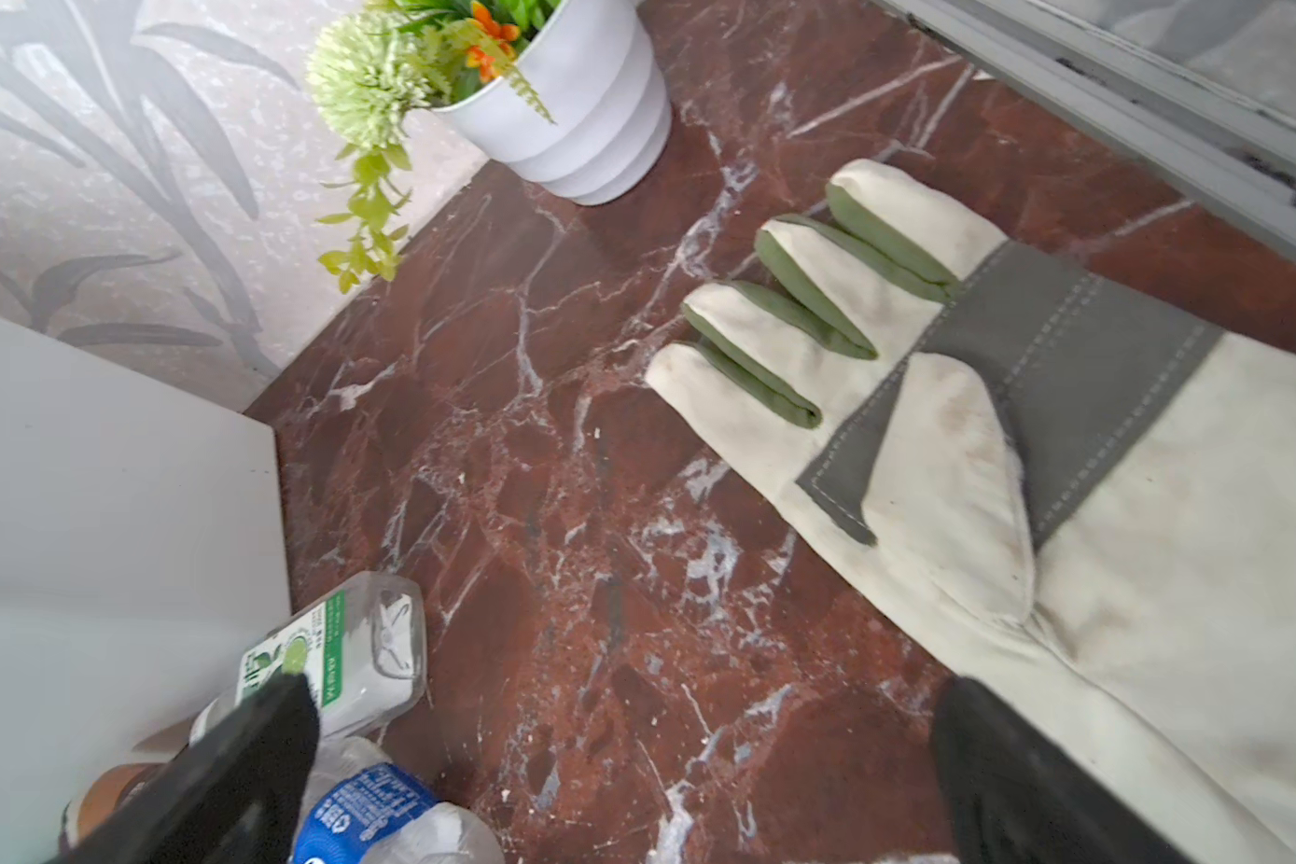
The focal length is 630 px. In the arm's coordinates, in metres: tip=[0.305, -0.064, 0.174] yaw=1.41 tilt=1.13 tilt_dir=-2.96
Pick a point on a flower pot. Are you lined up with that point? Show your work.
Flower pot: pixel (591, 69)
Spot straight below the gripper: (897, 735)
Offset right in the picture: about -0.065 m
Offset up in the picture: about 0.277 m
Picture right, in the arm's axes = (cos(yaw), sin(yaw)) = (cos(1.41), sin(1.41)) = (0.160, 0.987)
Picture up, in the arm's axes = (-sin(yaw), cos(yaw)) = (-0.987, 0.160)
Move = offset right * picture right + offset up * picture up = -0.065 * (0.160, 0.987) + 0.277 * (-0.987, 0.160) = (-0.284, -0.020) m
New position = tip + move = (0.305, -0.064) + (-0.284, -0.020) = (0.021, -0.084) m
Distance to move = sqrt((-0.284)^2 + (-0.020)^2) = 0.285 m
Lined up (within 0.02 m)? 0.285 >= 0.02, so no
